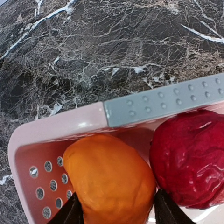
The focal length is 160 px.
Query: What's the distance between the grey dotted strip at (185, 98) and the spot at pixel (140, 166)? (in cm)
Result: 5cm.
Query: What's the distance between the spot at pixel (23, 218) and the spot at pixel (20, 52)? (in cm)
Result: 24cm.
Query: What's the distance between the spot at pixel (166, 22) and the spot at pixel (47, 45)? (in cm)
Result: 14cm.
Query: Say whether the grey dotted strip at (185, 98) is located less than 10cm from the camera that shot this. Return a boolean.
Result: True
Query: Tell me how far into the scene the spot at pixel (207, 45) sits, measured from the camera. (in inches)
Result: 5in.
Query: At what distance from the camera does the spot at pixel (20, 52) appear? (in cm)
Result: 18cm.
